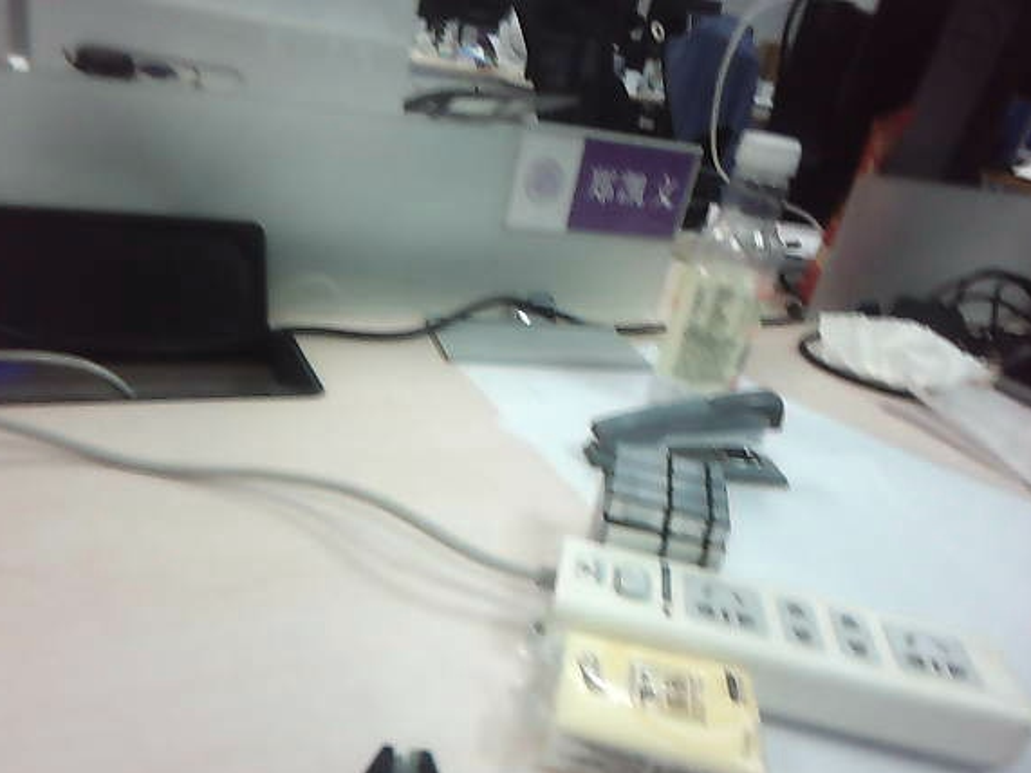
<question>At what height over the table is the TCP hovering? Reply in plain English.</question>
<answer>The drop is 16.6 cm.</answer>
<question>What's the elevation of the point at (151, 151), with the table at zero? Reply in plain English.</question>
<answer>Its height is 11.4 cm.</answer>
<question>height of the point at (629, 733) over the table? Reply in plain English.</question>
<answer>It's 2.8 cm up.</answer>
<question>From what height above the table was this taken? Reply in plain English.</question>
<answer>The camera is at 24.4 cm.</answer>
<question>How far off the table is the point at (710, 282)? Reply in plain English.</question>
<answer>Its height is 9.9 cm.</answer>
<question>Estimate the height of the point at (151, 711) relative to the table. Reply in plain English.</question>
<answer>Its height is 0.0 cm.</answer>
